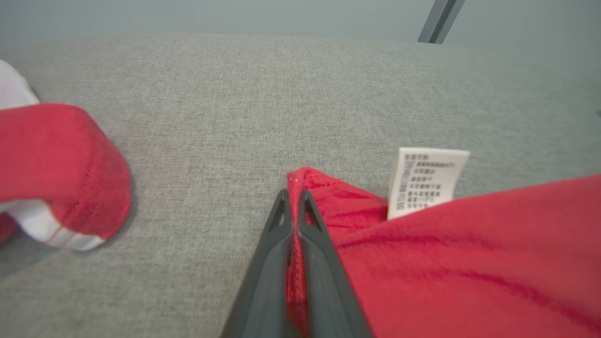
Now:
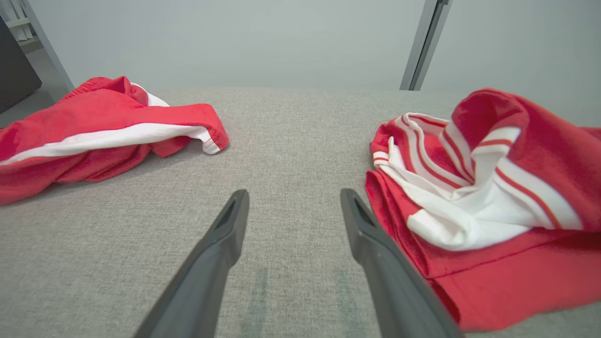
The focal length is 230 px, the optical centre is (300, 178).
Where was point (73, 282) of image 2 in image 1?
out of view
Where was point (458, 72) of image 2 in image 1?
[495, 20]
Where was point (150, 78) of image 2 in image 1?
[64, 13]
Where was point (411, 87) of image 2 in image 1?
[433, 38]
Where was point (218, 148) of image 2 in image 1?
[96, 238]
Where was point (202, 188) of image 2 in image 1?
out of view
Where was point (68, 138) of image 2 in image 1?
out of view
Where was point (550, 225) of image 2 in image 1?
out of view
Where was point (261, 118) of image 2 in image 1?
[218, 117]
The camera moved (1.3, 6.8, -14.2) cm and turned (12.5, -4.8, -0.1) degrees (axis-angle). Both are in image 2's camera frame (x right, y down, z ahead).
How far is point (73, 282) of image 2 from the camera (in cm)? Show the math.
Match in image 1: out of view, so can't triangulate
Depth ≈ 13.6 cm
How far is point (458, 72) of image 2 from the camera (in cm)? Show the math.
Match in image 1: (495, 20)
Lens distortion: too large to triangulate
Depth ≈ 63.3 cm
